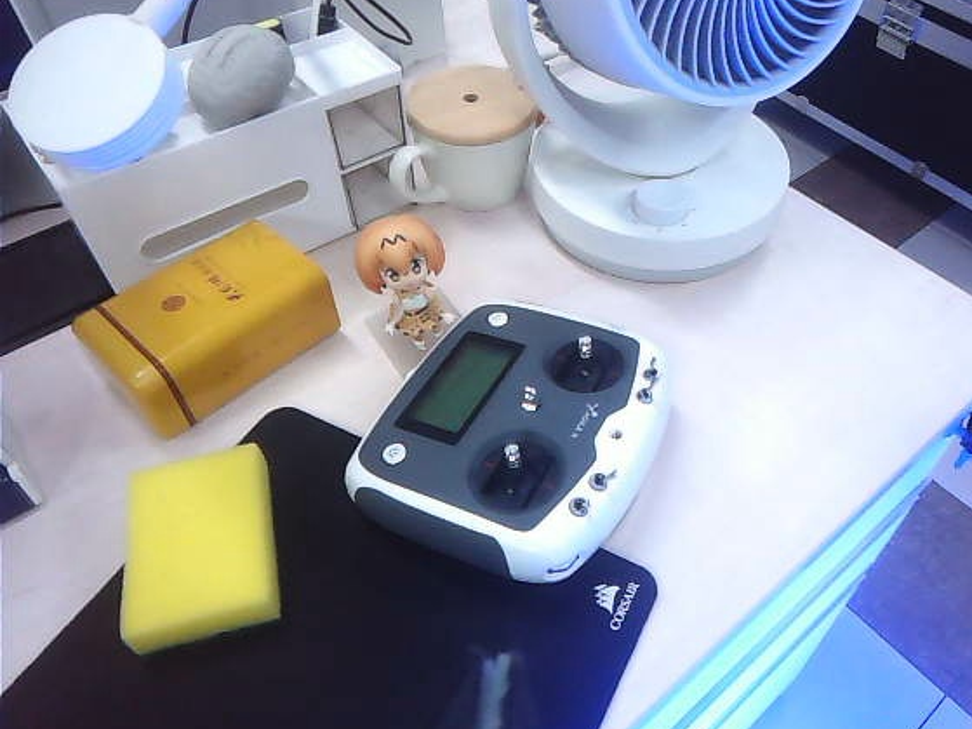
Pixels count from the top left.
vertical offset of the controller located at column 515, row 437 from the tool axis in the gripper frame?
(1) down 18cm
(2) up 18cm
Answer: 1
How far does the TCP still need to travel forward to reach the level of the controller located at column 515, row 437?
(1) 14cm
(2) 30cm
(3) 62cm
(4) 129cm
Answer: 2
